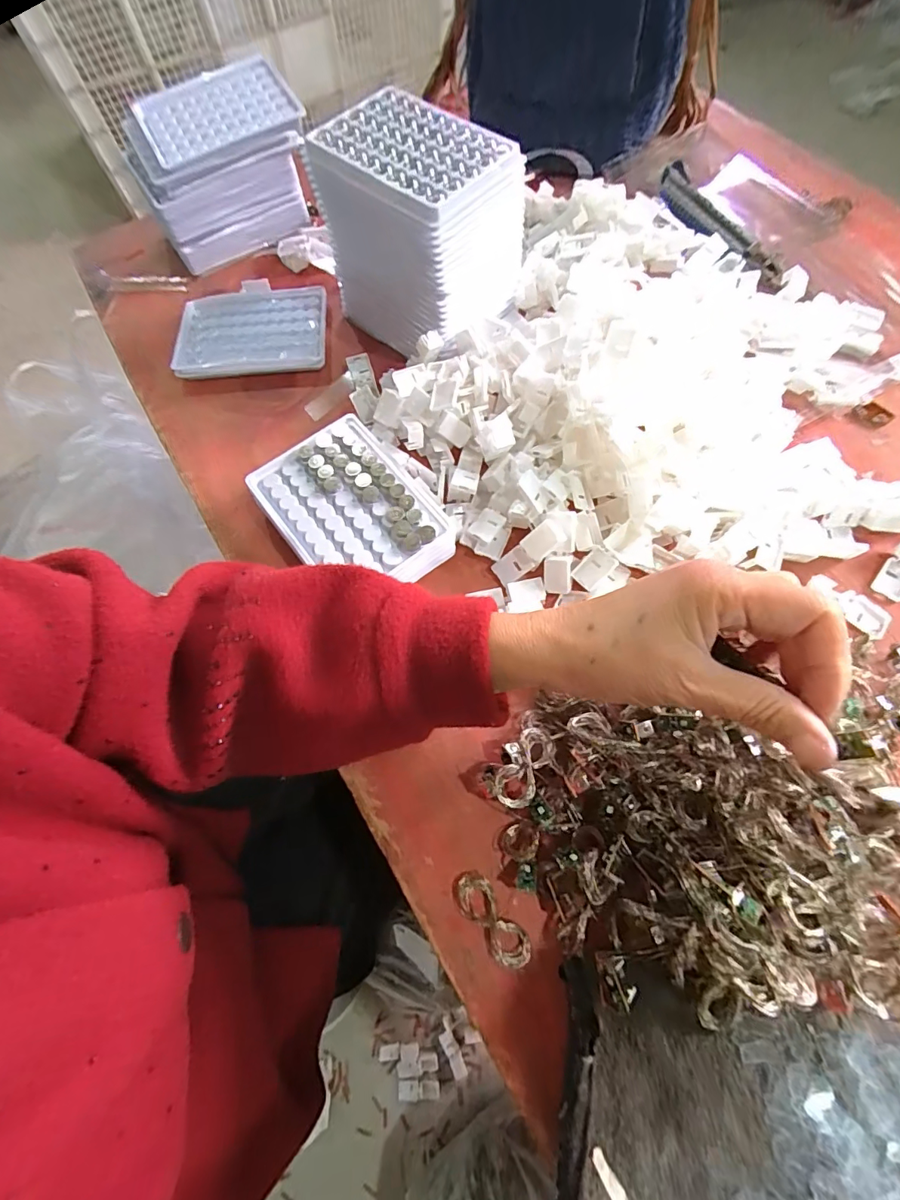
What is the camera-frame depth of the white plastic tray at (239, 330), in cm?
43.0
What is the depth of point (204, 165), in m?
0.392
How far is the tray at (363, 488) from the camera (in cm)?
33.6
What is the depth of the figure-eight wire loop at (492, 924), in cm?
26.6
